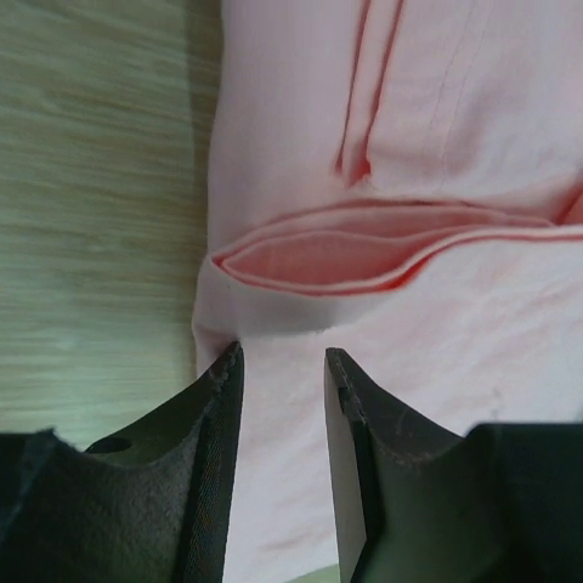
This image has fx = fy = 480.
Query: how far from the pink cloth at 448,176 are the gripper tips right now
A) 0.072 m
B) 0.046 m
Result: A
